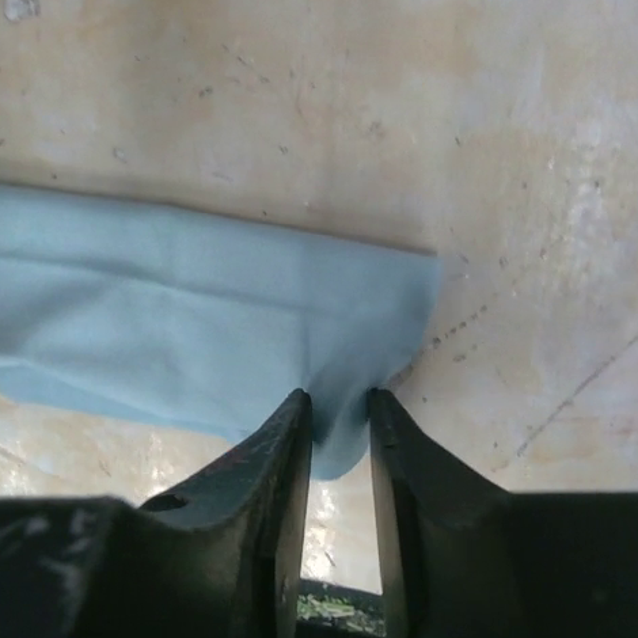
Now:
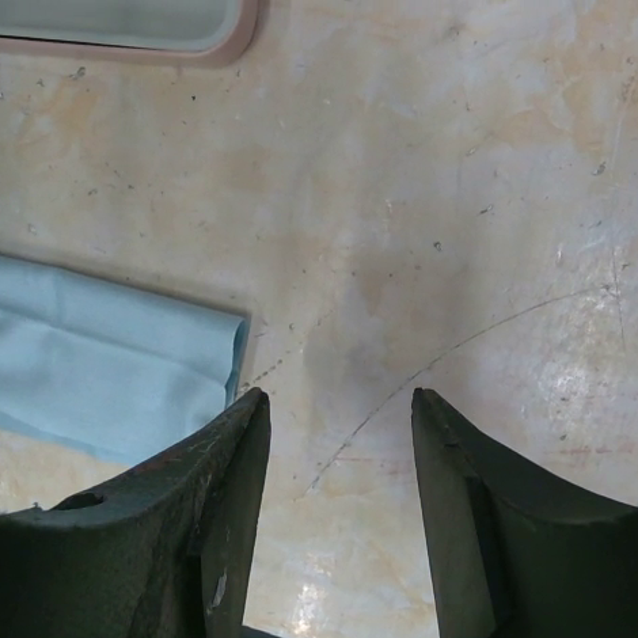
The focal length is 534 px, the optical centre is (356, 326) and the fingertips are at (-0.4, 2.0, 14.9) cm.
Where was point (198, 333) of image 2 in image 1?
[373, 281]
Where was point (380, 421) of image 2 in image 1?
[615, 372]
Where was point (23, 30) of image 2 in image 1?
out of view
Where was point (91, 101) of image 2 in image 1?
out of view
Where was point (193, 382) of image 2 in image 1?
[367, 343]
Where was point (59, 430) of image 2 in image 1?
[182, 414]
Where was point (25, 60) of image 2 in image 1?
out of view
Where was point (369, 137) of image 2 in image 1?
out of view
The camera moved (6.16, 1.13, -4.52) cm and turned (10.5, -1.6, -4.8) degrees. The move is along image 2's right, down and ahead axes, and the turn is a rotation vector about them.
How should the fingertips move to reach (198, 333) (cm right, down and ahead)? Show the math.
Same point in image 1: (373, 281)
Lens distortion: small
Without the rotation = (373, 281) rotated by (-10.5, 1.6, 4.8) degrees = (388, 381)
Shift in x = 388 - 198 = 190 px
Pixels from centre = 388 - 356 = 32 px
Depth = (focal length * move right - pixels from centre * move ahead) / shift = (534 * 6.16 - 32 * (-4.52)) / 190 = (3289.44 - (-144.64)) / 190 = 3434.08 / 190 = 18.1 cm
Right of the camera = (x - centre x) * depth / focal length = (198 - 356) * 18.1 / 534 = -5.4 cm
Down from the camera = (y - centre y) * depth / focal length = (333 - 326) * 18.1 / 534 = 0.2 cm
Offset = (right, down, depth) - fingertips = (-5.4, 0.2, 18.1) - (-0.4, 2.0, 14.9) = (-5.0, -1.8, 3.2) cm
Is that point where the fingertips would close? no
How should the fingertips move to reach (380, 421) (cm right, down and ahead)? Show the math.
Same point in image 1: (615, 372)
Lens distortion: small
Without the rotation = (615, 372) rotated by (-10.5, 1.6, 4.8) degrees = (635, 498)
Shift in x = 635 - 380 = 255 px
Pixels from centre = 635 - 356 = 279 px
Depth = (focal length * move right - pixels from centre * move ahead) / shift = (534 * 6.16 - 279 * (-4.52)) / 255 = (3289.44 - (-1261.08)) / 255 = 4550.52 / 255 = 17.8 cm
Right of the camera = (x - centre x) * depth / focal length = (380 - 356) * 17.8 / 534 = 0.8 cm
Down from the camera = (y - centre y) * depth / focal length = (421 - 326) * 17.8 / 534 = 3.2 cm
Offset = (right, down, depth) - fingertips = (0.8, 3.2, 17.8) - (-0.4, 2.0, 14.9) = (1.2, 1.2, 2.9) cm
Is that point where the fingertips would close? no
